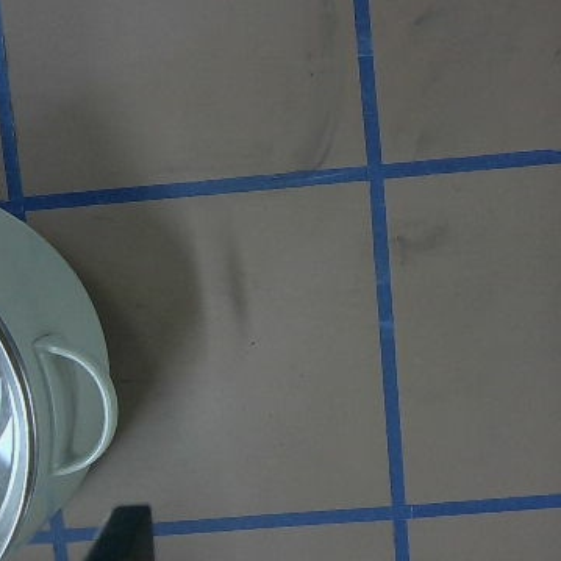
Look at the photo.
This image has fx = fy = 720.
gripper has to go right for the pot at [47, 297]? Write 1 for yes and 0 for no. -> 0
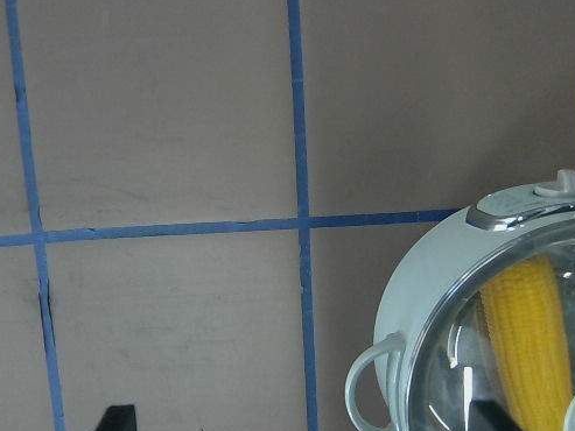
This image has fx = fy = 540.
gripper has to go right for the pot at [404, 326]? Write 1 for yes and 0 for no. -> 1
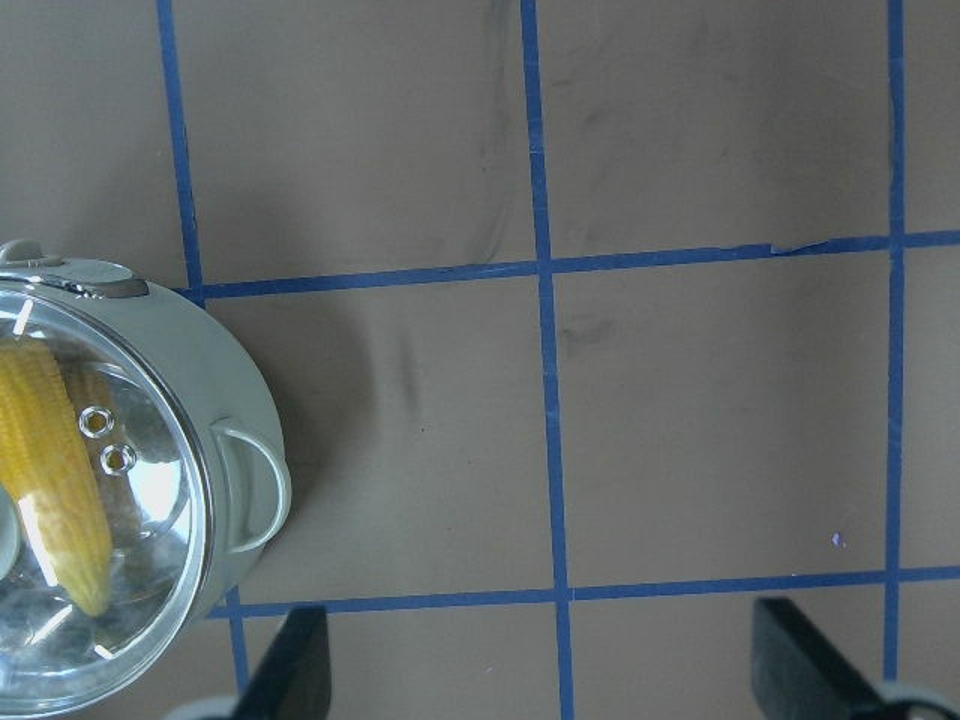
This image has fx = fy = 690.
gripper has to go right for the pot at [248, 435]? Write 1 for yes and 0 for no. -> 0
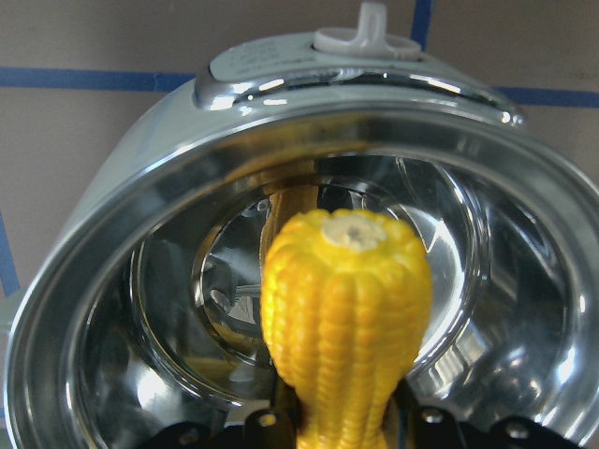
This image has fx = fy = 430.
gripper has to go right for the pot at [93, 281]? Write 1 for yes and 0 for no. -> 0
